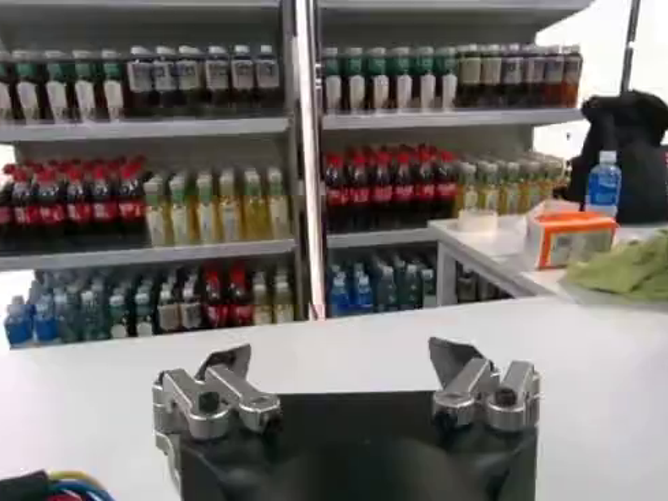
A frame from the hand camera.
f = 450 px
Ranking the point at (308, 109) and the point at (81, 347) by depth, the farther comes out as the point at (308, 109).
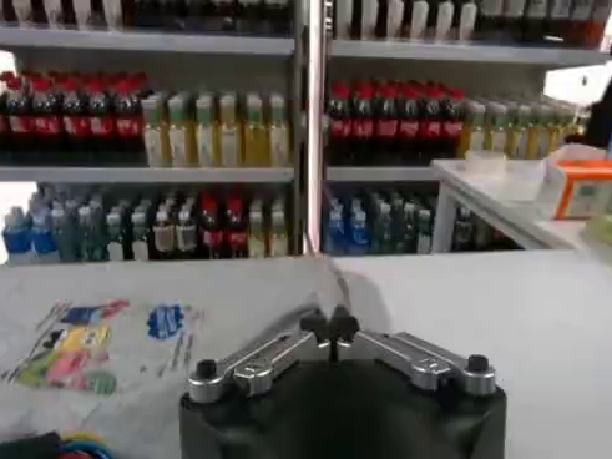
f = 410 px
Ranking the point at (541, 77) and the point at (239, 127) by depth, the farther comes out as the point at (541, 77).
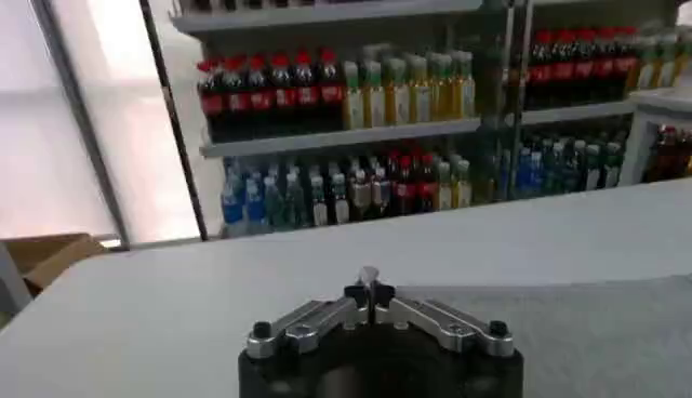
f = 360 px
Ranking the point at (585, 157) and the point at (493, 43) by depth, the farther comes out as the point at (585, 157).
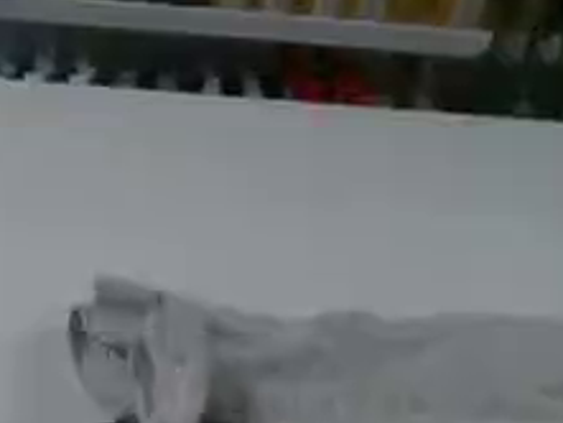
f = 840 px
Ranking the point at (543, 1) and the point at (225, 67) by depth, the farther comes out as the point at (225, 67).
